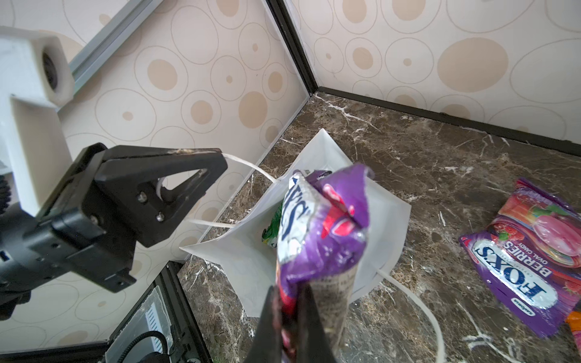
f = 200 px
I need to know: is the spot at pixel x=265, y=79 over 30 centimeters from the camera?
Yes
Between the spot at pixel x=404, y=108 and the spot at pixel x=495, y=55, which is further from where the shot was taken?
As for the spot at pixel x=495, y=55 and the spot at pixel x=404, y=108, the farther away is the spot at pixel x=404, y=108.
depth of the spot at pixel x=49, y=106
The spot at pixel x=49, y=106 lies at roughly 11.2 centimeters from the camera.
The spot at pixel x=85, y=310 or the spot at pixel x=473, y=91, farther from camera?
Of the spot at pixel x=85, y=310 and the spot at pixel x=473, y=91, the more remote from the camera is the spot at pixel x=85, y=310.
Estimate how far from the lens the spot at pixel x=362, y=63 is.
The camera depth at the spot at pixel x=362, y=63 is 52.7 centimeters.
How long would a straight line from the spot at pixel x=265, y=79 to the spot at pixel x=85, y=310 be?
Between the spot at pixel x=265, y=79 and the spot at pixel x=85, y=310, the distance is 78.2 centimeters.
